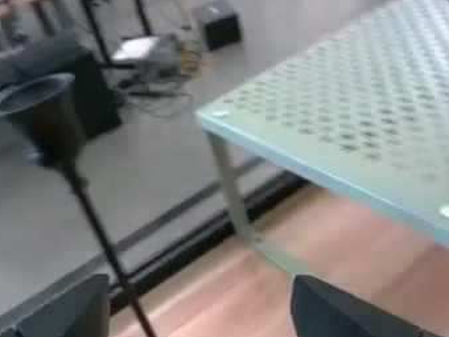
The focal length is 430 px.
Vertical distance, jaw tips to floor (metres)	0.202
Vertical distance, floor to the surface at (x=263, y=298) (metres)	0.000
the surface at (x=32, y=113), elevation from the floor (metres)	0.227
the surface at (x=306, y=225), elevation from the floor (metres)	0.000
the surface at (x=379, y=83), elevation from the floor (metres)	0.133
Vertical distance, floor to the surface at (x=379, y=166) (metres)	0.136
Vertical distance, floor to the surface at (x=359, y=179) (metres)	0.137
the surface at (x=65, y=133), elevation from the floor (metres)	0.214
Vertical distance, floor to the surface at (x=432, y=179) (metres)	0.137
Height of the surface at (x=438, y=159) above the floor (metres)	0.137
